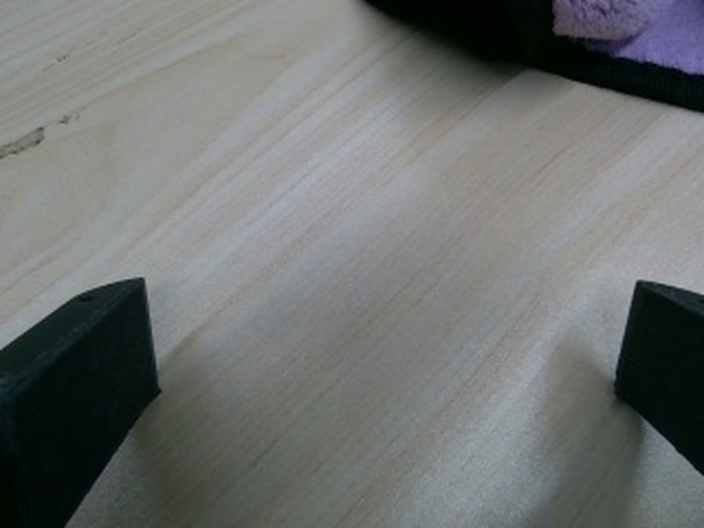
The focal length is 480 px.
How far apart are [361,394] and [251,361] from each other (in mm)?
23

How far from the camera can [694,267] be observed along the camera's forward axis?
109 mm

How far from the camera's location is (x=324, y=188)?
0.117 m

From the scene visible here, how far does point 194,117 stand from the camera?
12.7cm

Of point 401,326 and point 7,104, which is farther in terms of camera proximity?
point 7,104

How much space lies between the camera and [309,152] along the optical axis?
0.400 ft

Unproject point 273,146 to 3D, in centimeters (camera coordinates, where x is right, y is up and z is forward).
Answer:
(-2.0, 3.0, 12.3)

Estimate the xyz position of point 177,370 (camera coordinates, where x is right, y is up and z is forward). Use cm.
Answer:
(-3.6, -2.2, 9.6)

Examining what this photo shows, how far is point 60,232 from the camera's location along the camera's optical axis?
11.0 centimetres

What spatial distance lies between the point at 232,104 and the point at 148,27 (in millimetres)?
44

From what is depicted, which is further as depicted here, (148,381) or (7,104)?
(7,104)

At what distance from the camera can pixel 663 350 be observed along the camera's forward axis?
2.85 inches

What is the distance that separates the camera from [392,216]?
4.48 inches

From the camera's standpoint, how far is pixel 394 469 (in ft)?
0.290

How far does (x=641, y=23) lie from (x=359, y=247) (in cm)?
10.4

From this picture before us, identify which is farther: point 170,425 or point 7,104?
point 7,104

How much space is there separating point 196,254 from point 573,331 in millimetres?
84
